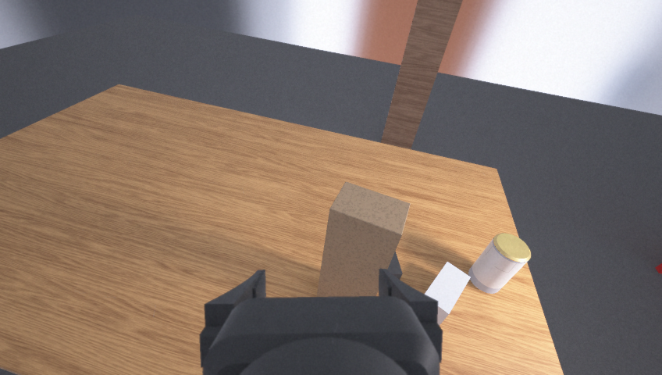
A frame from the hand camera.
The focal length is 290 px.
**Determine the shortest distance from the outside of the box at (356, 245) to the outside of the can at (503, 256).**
21.1 cm

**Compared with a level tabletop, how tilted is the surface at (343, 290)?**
90°

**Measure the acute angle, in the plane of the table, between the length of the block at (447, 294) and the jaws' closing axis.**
47°

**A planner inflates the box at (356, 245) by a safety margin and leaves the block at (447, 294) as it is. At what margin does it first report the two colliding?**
8.2 cm

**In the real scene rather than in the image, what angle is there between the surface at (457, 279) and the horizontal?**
0°

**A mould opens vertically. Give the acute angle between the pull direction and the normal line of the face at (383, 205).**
0°

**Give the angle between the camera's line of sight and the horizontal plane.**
41°

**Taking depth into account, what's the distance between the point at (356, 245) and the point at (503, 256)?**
30.3 cm

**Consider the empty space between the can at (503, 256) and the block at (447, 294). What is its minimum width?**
3.4 cm

